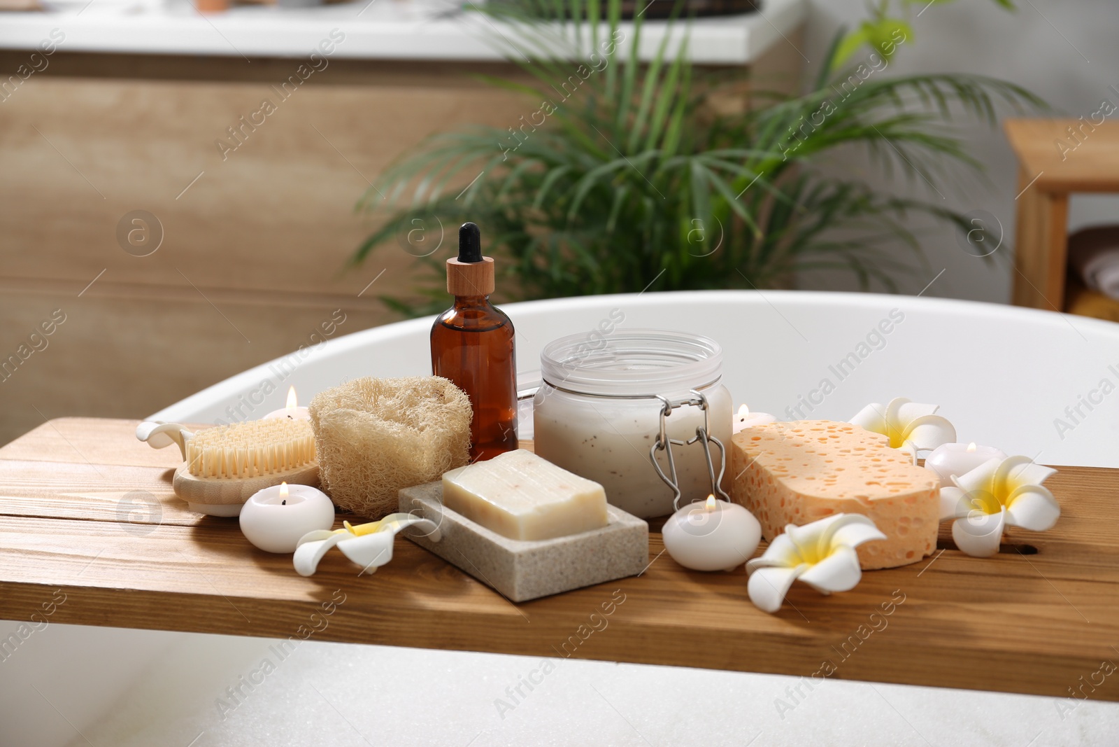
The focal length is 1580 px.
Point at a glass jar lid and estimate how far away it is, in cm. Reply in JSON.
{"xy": [632, 363], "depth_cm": 89.8}
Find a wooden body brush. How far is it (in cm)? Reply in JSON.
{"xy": [235, 461], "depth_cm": 85.5}
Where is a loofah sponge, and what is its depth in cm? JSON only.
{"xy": [387, 438], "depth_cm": 82.6}
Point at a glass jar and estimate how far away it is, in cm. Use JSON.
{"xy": [629, 410], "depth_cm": 82.9}
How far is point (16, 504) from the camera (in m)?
0.88
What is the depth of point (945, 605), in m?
0.75
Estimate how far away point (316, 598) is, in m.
0.77
